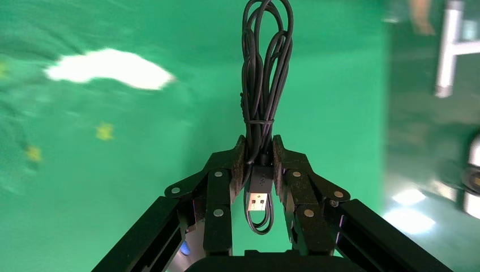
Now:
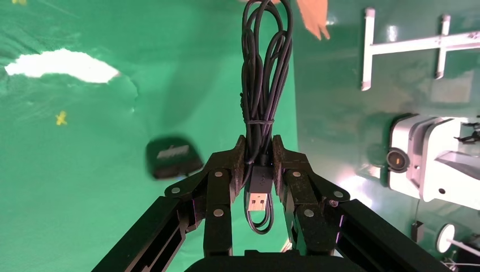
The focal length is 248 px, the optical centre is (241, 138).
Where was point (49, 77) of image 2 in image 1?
[95, 83]
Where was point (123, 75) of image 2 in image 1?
[178, 80]
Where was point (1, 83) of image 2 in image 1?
[43, 90]
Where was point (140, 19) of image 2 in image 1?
[201, 11]
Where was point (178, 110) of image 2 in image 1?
[239, 123]
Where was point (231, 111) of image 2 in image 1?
[302, 126]
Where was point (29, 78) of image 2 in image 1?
[73, 84]
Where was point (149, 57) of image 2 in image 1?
[209, 58]
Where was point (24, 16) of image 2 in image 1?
[71, 10]
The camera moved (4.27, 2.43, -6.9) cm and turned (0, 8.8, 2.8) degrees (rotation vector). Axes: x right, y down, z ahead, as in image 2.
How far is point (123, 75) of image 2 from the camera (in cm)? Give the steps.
Match in image 1: (178, 80)
Lens distortion: small
With the camera's turn undone = (178, 80) rotated by (0, -8.8, -2.8) degrees = (132, 81)
Parallax in x = 132 - 123 = 9 px, too small to triangulate
Depth ≈ 30.4 cm
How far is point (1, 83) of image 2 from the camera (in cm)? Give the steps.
Match in image 1: (43, 90)
Lens distortion: small
With the camera's turn undone = (43, 90) rotated by (0, -8.8, -2.8) degrees = (-31, 95)
Parallax in x = -31 - 1 = -32 px
Pixels from centre = -31 - 241 = -272 px
Depth = (focal length × move right - pixels from centre × move ahead) / parallax = (248 × 4.27 - (-272) × (-6.9)) / (-32) = (1058.96 - 1876.8) / (-32) = -817.84 / (-32) = 25.6 cm
